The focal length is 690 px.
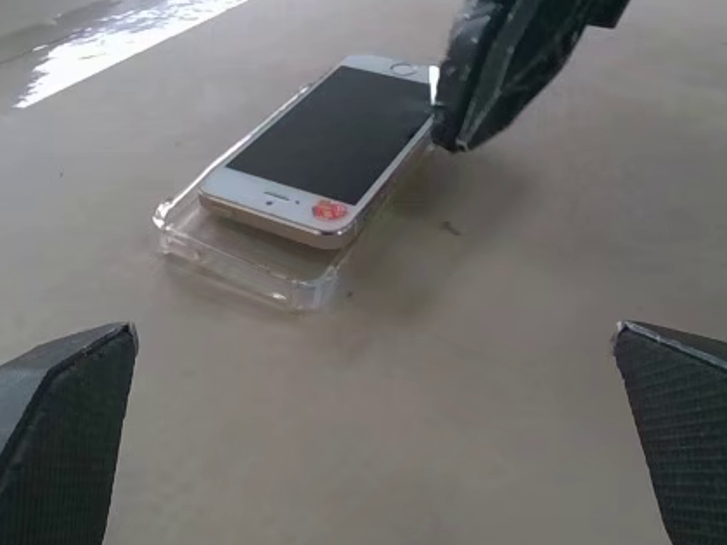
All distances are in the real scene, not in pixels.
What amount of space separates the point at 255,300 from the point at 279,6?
214mm

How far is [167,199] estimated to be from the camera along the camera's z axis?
22.6 centimetres

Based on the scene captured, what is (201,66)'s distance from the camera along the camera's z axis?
0.298 metres

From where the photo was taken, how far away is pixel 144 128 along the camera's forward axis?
255mm

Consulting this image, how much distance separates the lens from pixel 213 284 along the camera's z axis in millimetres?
200

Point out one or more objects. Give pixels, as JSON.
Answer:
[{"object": "clear plastic phone case", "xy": [248, 241]}]

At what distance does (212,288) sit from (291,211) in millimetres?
36

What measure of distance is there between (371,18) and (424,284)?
19.8cm

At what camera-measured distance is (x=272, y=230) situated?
0.219 m

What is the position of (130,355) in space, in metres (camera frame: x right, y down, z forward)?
(-0.034, 0.012, 0.097)

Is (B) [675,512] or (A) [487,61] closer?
(B) [675,512]

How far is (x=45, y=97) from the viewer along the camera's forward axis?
26.1 centimetres

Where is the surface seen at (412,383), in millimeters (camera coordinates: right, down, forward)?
(13, 29, 182)

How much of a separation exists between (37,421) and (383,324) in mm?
138

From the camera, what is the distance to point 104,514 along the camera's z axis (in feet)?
0.282

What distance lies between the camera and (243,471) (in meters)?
0.153

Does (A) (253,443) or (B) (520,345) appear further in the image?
(B) (520,345)

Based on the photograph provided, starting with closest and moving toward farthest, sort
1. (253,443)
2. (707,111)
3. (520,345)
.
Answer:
(253,443), (520,345), (707,111)
